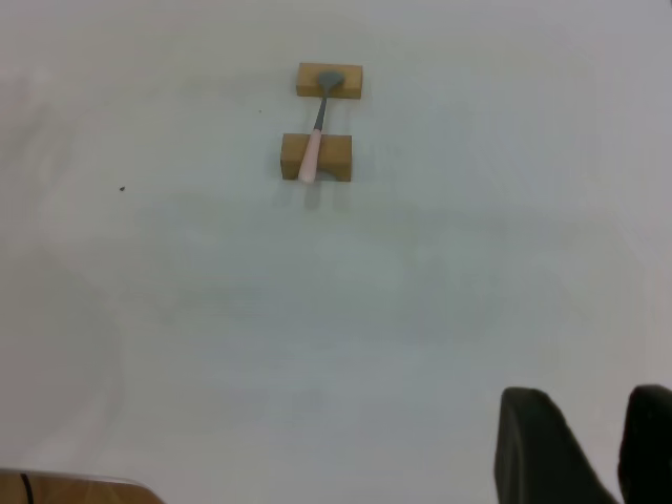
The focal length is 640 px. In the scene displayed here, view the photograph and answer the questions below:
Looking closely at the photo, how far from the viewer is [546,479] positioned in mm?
89

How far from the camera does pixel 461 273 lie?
526 mm

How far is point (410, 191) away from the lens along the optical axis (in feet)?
1.842

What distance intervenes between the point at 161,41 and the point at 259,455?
1.351 feet

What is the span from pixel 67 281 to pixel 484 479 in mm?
352

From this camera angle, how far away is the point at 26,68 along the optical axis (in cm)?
61.3

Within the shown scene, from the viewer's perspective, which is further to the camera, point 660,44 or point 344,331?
point 660,44

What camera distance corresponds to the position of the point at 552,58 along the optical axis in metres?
0.636

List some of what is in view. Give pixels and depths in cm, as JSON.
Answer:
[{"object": "spoon", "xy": [312, 158], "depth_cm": 54.1}]

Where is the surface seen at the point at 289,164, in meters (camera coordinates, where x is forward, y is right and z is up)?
(0.547, -0.035, 0.080)

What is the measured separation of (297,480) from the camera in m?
0.448

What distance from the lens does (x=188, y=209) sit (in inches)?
21.57

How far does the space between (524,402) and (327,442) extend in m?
0.362

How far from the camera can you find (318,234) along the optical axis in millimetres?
540

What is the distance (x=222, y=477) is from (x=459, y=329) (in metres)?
0.209

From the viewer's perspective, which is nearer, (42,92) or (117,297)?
(117,297)

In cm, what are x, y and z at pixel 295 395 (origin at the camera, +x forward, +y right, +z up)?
(47.6, -2.6, -10.3)
